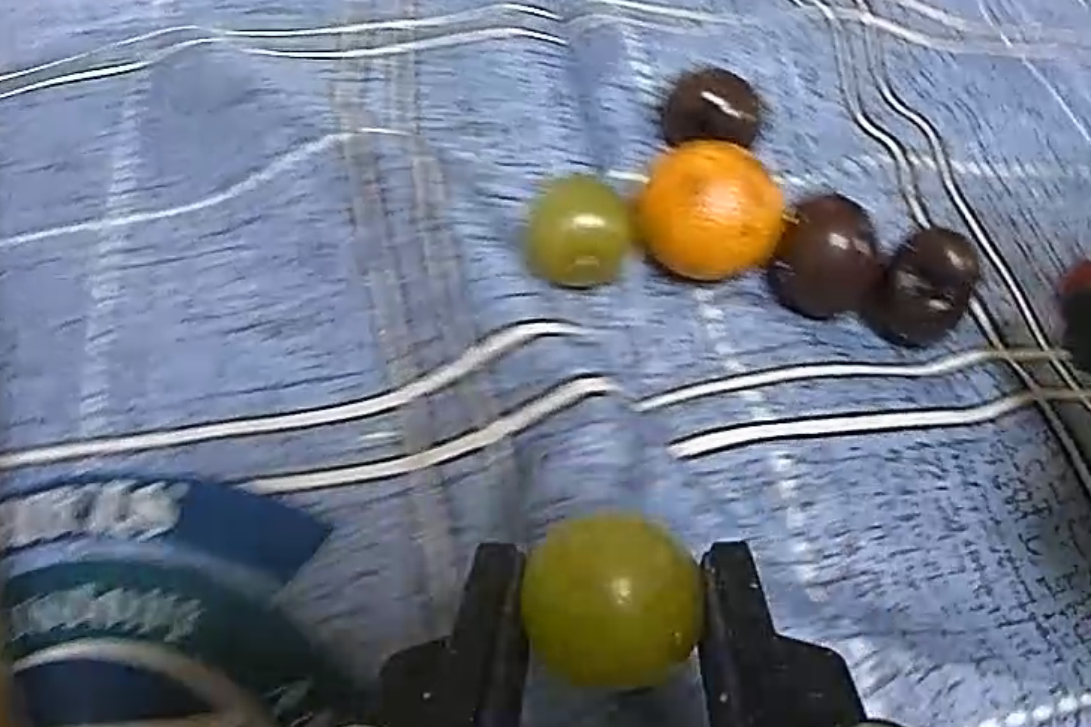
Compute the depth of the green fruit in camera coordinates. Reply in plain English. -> It's 107 mm away.
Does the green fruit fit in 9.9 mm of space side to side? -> No
